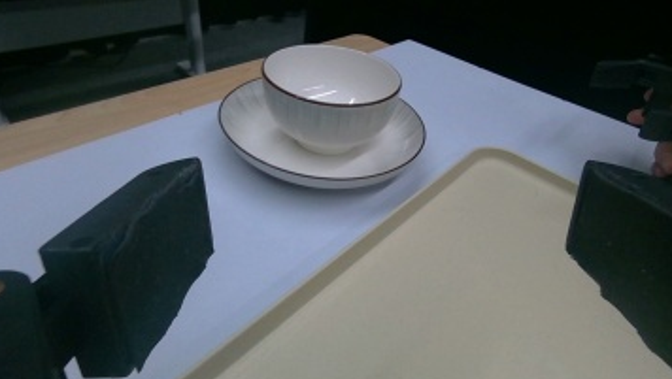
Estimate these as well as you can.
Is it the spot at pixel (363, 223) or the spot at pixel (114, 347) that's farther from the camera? The spot at pixel (363, 223), by depth.
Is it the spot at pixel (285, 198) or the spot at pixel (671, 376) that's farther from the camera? The spot at pixel (285, 198) is more distant.
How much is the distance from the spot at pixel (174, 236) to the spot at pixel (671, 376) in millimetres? The distance is about 292mm.
